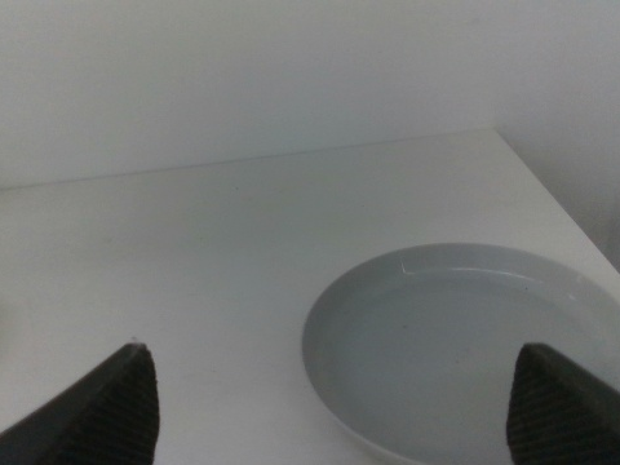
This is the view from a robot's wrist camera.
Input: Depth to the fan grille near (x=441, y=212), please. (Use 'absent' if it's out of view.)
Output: absent
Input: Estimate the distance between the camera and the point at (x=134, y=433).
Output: ~4.1 inches
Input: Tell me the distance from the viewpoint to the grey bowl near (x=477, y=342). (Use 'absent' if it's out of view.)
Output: ~14.1 inches
